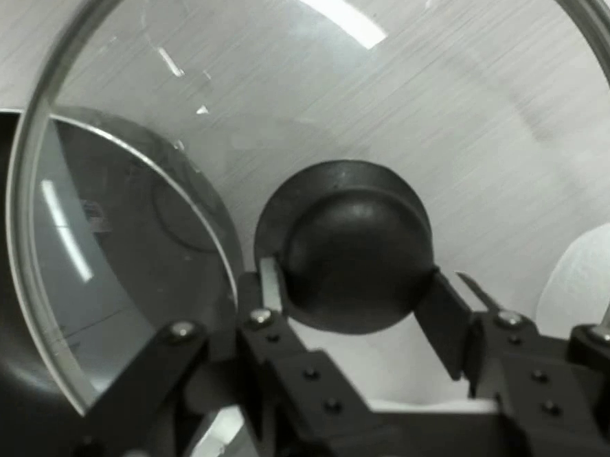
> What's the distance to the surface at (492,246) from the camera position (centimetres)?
40cm
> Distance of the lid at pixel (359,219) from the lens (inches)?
6in
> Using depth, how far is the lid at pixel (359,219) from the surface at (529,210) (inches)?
11in
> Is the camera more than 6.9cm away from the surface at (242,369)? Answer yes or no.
yes
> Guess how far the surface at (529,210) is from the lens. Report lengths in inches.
15in
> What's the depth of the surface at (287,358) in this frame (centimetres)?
10cm
